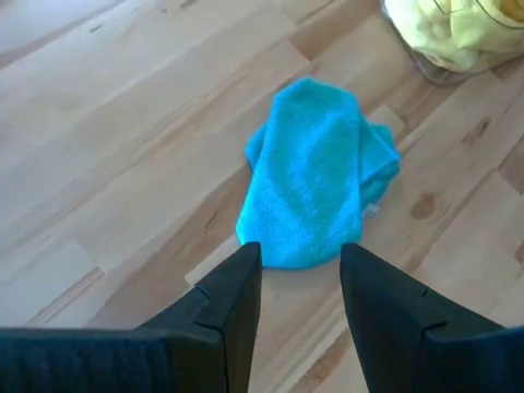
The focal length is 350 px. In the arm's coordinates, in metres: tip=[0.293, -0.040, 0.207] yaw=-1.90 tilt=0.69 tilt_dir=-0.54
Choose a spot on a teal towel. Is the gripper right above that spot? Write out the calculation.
Teal towel: pixel (322, 156)
Spot straight below the gripper: (244, 298)
Offset right in the image ≈ 0.068 m
Offset up in the image ≈ 0.128 m
Image right, in the arm's axes = (cos(yaw), sin(yaw)) = (cos(-1.90), sin(-1.90)) = (-0.323, -0.946)
Image up, in the arm's axes = (-sin(yaw), cos(yaw)) = (0.946, -0.323)
Move = offset right × image right + offset up × image up = 0.068 × (-0.323, -0.946) + 0.128 × (0.946, -0.323) = (0.099, -0.106) m
Target = tip + move = (0.293, -0.040) + (0.099, -0.106) = (0.392, -0.146) m
Distance to move = √(0.099² + (-0.106)²) = 0.145 m
Lined up (within 0.02 m)? 0.145 ≥ 0.02, so no
